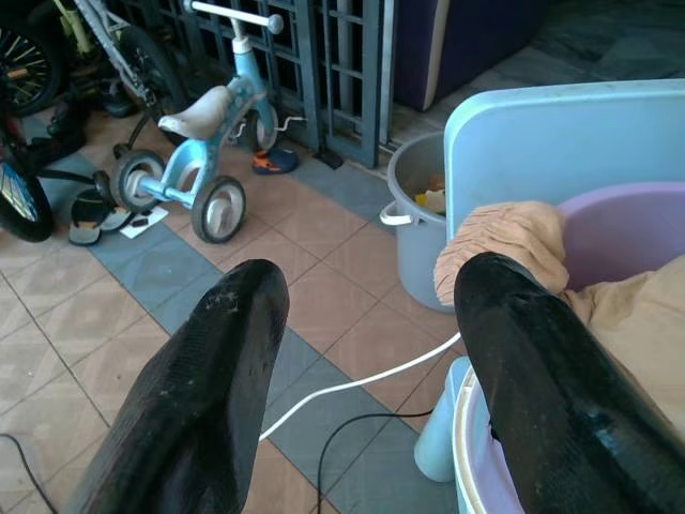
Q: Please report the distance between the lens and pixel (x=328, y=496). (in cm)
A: 76.1 cm
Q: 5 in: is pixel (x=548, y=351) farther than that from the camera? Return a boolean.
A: false
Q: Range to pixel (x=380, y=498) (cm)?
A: 75.6 cm
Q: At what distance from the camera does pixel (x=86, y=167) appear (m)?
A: 1.399 m
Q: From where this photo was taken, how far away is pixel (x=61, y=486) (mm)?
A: 783 mm
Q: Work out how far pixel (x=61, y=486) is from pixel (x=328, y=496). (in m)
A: 0.486 m
